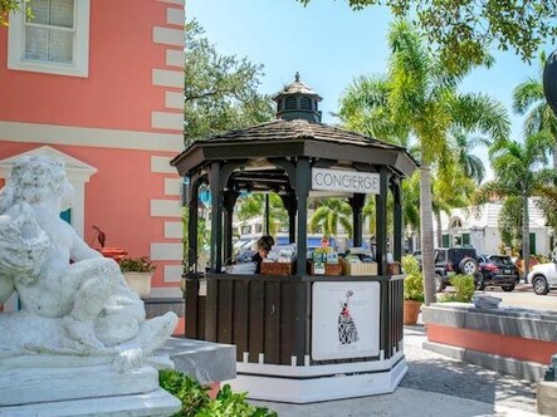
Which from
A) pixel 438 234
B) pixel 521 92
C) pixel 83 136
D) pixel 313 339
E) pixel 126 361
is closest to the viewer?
pixel 126 361

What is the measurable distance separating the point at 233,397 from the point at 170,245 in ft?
20.3

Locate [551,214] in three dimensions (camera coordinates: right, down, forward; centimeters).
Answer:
(1274, 27, 2929)

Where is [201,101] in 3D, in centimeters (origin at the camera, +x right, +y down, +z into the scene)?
(-225, -317, 1914)

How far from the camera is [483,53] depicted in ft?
26.6

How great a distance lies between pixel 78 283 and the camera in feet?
10.1

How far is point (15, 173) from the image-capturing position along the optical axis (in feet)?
10.7

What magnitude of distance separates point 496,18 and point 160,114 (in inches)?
196

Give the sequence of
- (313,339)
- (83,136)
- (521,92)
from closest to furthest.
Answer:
(313,339)
(83,136)
(521,92)

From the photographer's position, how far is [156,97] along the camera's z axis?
9782 millimetres

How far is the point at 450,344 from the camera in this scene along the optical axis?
984 centimetres

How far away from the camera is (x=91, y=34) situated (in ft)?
31.1

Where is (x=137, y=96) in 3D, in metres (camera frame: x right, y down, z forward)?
(-2.08, -1.67, 9.70)

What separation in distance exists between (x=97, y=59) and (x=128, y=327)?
712cm

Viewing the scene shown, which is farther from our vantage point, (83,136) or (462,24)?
(83,136)

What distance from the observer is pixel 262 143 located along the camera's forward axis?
716cm

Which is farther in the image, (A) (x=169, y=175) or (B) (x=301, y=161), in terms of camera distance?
(A) (x=169, y=175)

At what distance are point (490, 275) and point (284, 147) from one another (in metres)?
21.7

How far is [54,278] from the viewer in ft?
10.1

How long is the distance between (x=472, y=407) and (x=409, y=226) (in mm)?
37906

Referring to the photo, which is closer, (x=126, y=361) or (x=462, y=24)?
(x=126, y=361)

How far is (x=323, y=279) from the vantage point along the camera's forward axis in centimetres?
706

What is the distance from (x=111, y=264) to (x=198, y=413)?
914 mm
